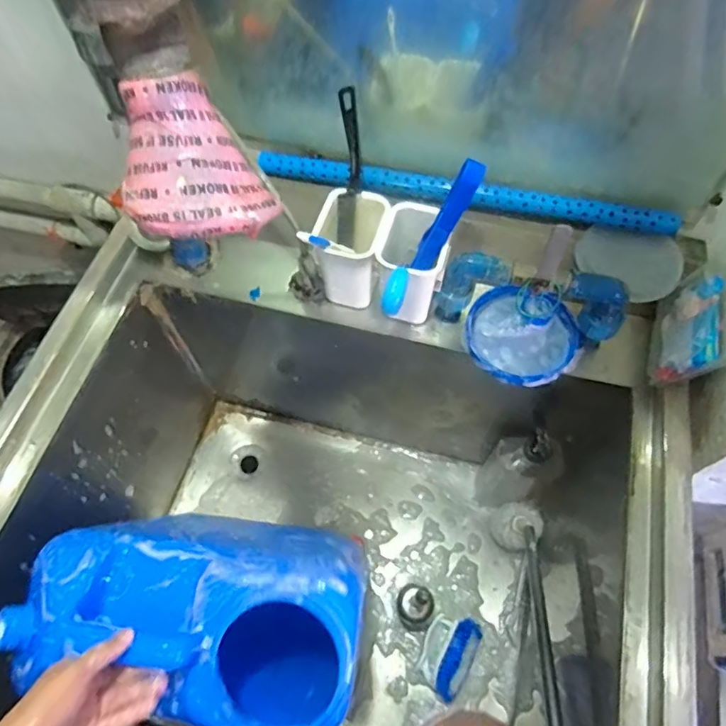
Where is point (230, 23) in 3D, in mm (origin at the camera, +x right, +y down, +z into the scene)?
(-153, -392, 622)

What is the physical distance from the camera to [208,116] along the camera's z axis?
0.700ft

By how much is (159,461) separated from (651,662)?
29.95 inches

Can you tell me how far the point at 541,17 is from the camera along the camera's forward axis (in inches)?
36.22

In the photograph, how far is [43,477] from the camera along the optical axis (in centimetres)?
58.9

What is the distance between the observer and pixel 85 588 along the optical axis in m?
0.487

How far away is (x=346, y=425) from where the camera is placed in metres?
0.997

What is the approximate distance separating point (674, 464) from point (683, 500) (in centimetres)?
3.7

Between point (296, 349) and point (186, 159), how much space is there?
33.31 inches

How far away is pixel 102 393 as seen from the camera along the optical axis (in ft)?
2.174

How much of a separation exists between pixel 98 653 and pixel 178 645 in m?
0.065

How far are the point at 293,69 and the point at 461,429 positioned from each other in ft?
2.029

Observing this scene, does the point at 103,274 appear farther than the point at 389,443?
No

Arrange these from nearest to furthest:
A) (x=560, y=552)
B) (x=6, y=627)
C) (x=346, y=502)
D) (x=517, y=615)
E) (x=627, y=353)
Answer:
(x=6, y=627), (x=627, y=353), (x=560, y=552), (x=517, y=615), (x=346, y=502)

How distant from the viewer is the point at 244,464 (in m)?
0.965

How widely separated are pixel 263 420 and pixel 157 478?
20.7cm

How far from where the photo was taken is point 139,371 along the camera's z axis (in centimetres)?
73.0

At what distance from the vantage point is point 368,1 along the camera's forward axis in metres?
0.945

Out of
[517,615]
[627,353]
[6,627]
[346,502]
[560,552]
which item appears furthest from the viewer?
[346,502]

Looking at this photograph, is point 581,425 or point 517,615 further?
point 517,615

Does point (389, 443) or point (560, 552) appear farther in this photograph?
point (389, 443)

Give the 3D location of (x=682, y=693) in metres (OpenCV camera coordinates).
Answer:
(0.263, 0.273, 0.444)

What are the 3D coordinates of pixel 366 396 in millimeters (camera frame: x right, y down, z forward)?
(6, 63, 1006)
